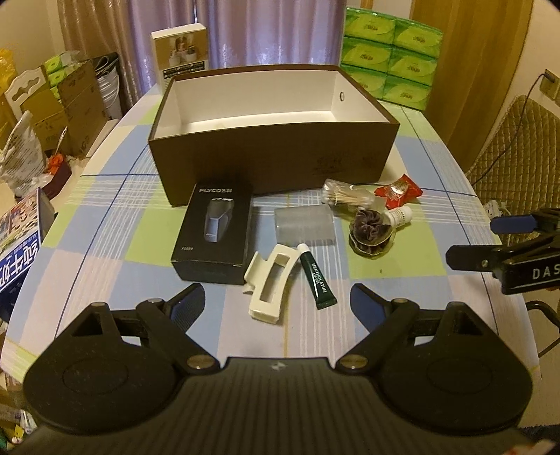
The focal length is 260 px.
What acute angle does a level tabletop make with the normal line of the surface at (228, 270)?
roughly 5 deg
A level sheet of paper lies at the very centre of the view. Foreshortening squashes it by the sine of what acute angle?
roughly 52 deg
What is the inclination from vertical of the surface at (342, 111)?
roughly 0 deg
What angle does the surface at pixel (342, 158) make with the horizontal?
roughly 88 deg
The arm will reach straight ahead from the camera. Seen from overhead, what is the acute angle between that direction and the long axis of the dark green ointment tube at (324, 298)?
roughly 28 deg
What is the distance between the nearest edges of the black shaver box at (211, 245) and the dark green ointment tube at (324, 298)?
roughly 61 mm
